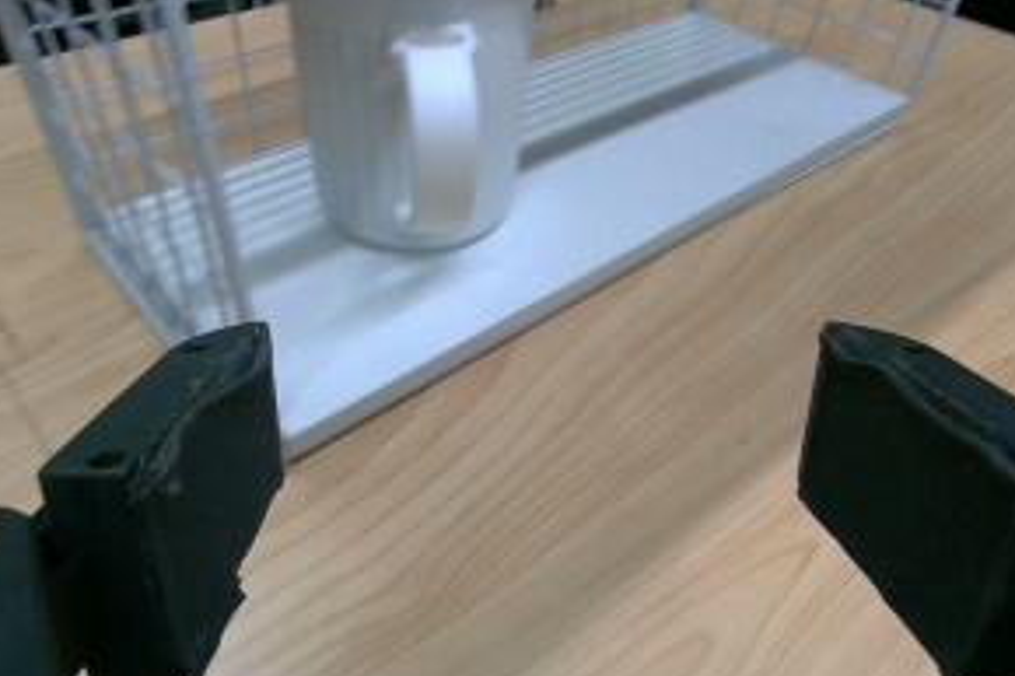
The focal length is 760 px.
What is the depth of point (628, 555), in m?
0.226
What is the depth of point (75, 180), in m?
0.295
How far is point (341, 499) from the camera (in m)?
0.234
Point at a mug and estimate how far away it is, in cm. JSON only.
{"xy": [411, 33], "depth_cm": 22.8}
